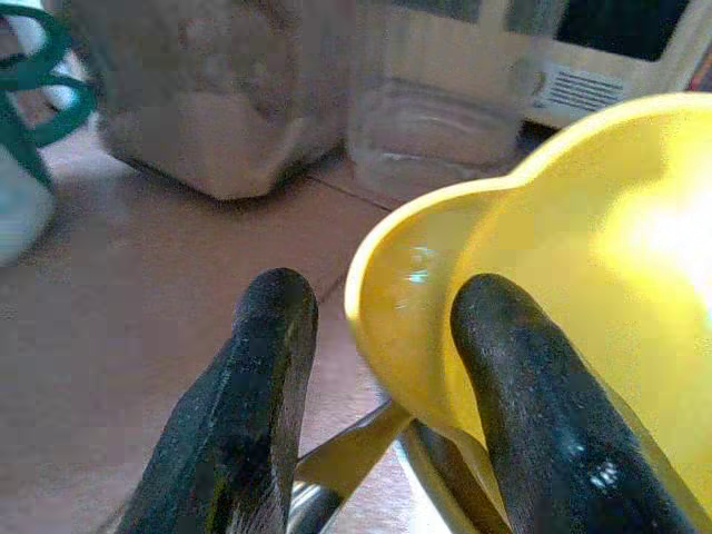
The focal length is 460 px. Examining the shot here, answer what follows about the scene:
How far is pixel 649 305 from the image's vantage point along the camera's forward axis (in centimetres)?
12.4

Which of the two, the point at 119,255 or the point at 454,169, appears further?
the point at 454,169

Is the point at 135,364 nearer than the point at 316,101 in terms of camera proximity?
Yes

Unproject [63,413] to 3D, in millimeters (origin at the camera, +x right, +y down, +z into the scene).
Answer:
(-95, 48, 144)

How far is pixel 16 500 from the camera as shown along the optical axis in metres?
0.12

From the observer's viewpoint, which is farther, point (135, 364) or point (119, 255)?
point (119, 255)

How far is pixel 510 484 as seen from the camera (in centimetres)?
6.7

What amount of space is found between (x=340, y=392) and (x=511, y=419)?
0.09m

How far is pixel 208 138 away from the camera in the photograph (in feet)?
0.60

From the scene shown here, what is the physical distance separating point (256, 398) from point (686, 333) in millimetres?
120

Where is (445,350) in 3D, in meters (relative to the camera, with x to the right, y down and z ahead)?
(0.021, 0.021, 0.110)

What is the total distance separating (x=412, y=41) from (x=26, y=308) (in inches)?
7.74

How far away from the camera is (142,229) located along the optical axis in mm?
206

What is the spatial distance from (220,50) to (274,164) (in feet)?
0.17

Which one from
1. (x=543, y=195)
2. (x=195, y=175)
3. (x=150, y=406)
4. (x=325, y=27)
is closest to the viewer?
(x=543, y=195)

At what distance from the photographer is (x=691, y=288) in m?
0.12

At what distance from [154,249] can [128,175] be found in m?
0.06

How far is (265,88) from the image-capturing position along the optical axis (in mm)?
177

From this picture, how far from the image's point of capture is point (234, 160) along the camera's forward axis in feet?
0.62

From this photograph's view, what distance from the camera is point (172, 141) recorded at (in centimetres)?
19.4

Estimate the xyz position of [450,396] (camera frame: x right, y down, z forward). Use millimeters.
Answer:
(22, 31, 106)

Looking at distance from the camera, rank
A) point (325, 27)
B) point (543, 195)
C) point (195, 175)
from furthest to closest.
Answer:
point (195, 175)
point (325, 27)
point (543, 195)

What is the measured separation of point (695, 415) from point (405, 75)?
17.6 cm
